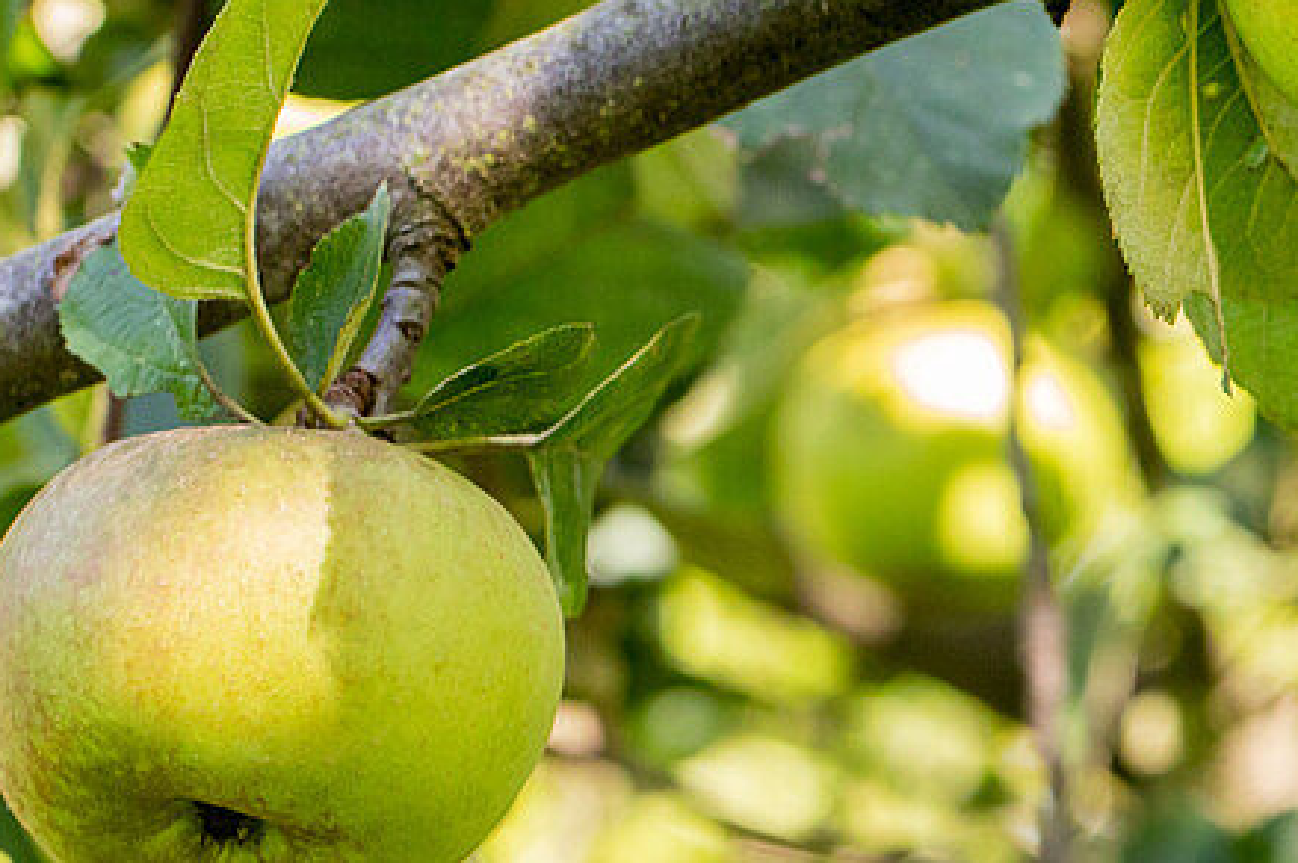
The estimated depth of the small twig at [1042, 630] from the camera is 633 millimetres.
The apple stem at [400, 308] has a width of 6 millimetres.
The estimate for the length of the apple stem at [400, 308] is 26 millimetres.
